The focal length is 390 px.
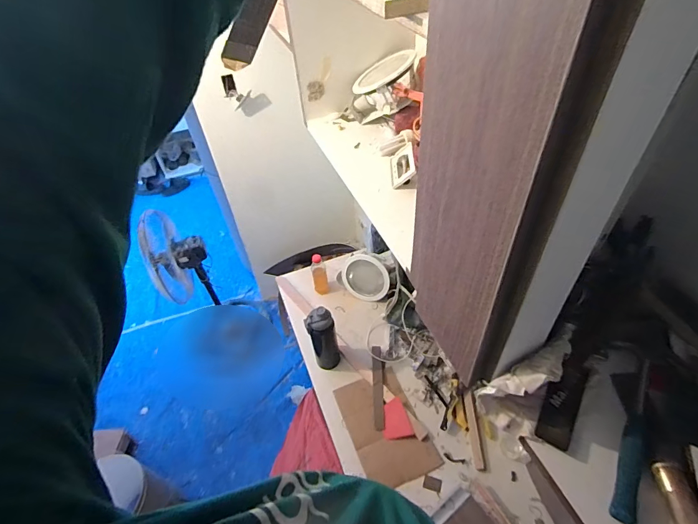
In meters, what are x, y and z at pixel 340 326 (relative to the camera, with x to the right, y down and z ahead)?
(-0.029, 0.233, 1.393)

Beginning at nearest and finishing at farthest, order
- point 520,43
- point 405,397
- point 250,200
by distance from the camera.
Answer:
point 520,43
point 405,397
point 250,200

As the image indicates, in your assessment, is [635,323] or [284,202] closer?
[635,323]

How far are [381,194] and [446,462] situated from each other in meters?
0.76

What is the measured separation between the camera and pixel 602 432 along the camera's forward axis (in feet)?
1.60

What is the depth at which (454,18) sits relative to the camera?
0.34 metres

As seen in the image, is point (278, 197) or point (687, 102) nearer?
point (687, 102)

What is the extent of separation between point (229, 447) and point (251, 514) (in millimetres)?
2016

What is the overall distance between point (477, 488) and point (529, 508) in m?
0.13

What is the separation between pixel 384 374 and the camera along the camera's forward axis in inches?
49.33

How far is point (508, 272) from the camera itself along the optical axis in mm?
396

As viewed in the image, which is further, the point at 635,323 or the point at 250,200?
the point at 250,200

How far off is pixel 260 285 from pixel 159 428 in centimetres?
99.4

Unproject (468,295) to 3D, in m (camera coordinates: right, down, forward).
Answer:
(0.151, 0.042, 0.480)

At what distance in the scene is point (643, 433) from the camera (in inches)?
18.61

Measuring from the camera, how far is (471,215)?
415 mm

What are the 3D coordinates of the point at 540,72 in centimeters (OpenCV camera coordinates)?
(13.6, -13.5, 26.9)

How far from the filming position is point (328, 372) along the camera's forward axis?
125.9 centimetres

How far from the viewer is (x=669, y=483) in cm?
42.7

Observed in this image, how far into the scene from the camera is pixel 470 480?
39.84 inches

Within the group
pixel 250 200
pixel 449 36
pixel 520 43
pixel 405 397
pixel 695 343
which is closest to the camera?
pixel 520 43

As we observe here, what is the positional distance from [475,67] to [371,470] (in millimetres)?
1055

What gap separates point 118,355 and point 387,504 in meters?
2.63
